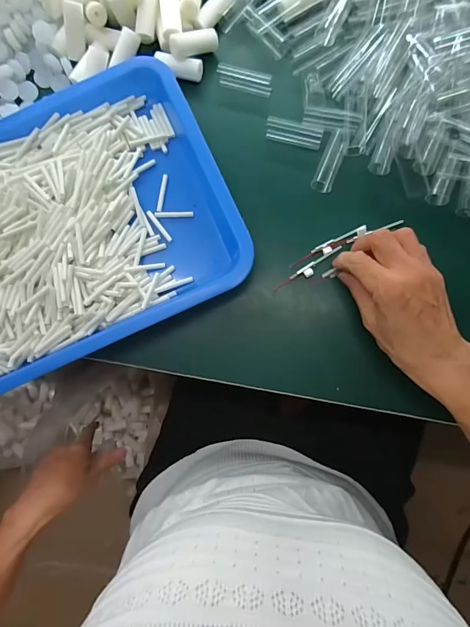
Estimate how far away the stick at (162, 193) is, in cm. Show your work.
Edge pixels: (165, 174), (158, 212)
Physical span ≈ 4.1 cm
Span in pixels = sqrt((165 - 158)^2 + (212 - 174)^2) = 39 px
Focal length ≈ 360 px
Distance = focal length * physical span / span in pixels = 360 * 4.1 / 39 = 37.8 cm
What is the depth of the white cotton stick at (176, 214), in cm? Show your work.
Edge pixels: (154, 215), (193, 214)
Physical span ≈ 4.1 cm
Span in pixels = sqrt((193 - 154)^2 + (215 - 214)^2) = 39 px
Distance = focal length * physical span / span in pixels = 360 * 4.1 / 39 = 37.8 cm
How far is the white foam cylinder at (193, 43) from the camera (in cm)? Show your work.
Edge pixels: (169, 48), (218, 39)
Physical span ≈ 5.2 cm
Span in pixels = sqrt((218 - 169)^2 + (48 - 39)^2) = 50 px
Distance = focal length * physical span / span in pixels = 360 * 5.2 / 50 = 37.4 cm
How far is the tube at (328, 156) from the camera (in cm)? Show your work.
Edge pixels: (344, 129), (318, 192)
Physical span ≈ 6.9 cm
Span in pixels = sqrt((344 - 318)^2 + (192 - 129)^2) = 68 px
Distance = focal length * physical span / span in pixels = 360 * 6.9 / 68 = 36.5 cm
